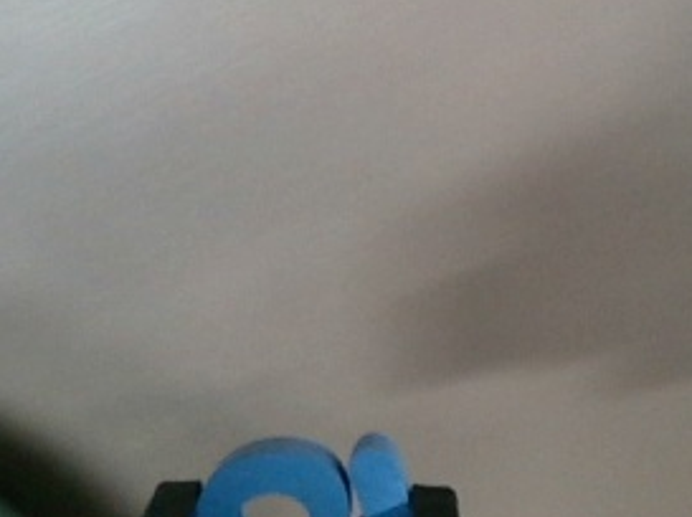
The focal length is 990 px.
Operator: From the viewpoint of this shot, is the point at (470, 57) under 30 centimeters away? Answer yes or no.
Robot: Yes
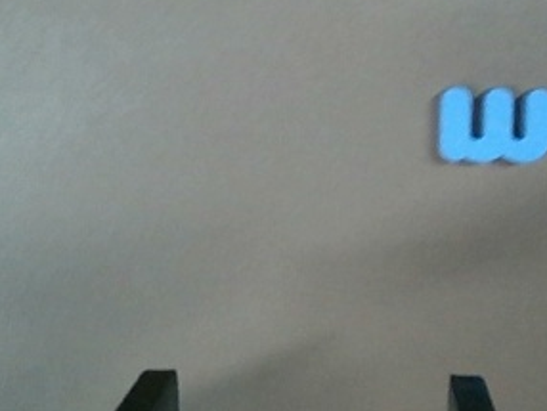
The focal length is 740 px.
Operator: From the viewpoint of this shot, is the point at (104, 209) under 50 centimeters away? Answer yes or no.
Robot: Yes
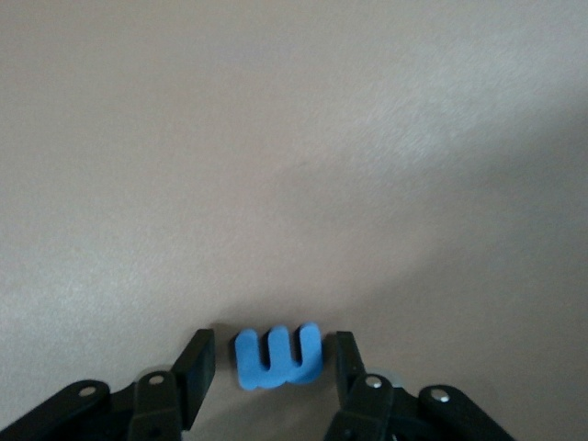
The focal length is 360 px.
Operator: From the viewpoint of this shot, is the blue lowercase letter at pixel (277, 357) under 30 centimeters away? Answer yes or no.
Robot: Yes
